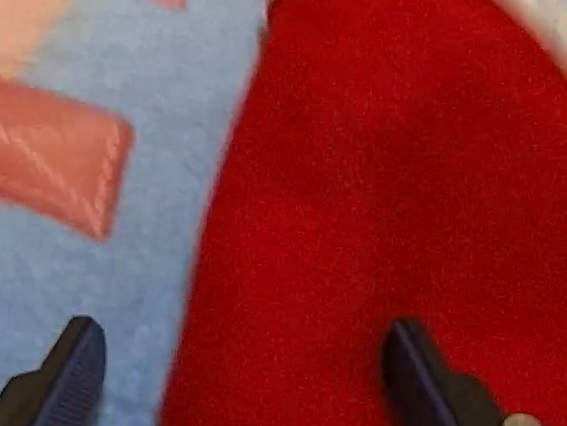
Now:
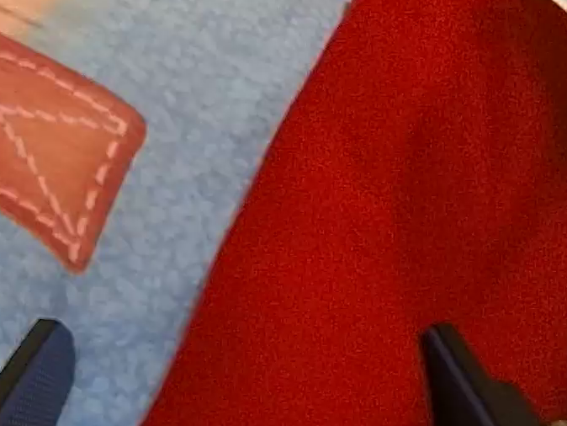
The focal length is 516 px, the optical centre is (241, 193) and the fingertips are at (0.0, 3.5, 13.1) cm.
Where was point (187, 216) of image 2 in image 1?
[180, 190]
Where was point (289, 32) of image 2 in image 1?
[229, 46]
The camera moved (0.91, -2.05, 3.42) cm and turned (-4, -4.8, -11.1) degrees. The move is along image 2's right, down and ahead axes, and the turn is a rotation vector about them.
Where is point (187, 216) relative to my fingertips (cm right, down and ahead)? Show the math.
Match in image 1: (180, 190)
Lens distortion: small
With the camera's turn undone = (180, 190) rotated by (4, 4.8, 11.1) degrees = (228, 147)
Shift in y = 147 - 216 = -69 px
Pixels from centre = 147 - 193 = -46 px
Depth = (focal length * move down - pixels from centre * move ahead) / shift = (516 * (-2.05) - (-46) * 3.42) / (-69) = (-1057.8 - (-157.32)) / (-69) = -900.48 / (-69) = 13.1 cm
Right of the camera = (x - centre x) * depth / focal length = (187 - 241) * 13.1 / 516 = -1.4 cm
Down from the camera = (y - centre y) * depth / focal length = (216 - 193) * 13.1 / 516 = 0.6 cm
Offset = (right, down, depth) - fingertips = (-1.4, 0.6, 13.1) - (0.0, 3.5, 13.1) = (-1.4, -2.9, 0.0) cm
Between the fingers? no
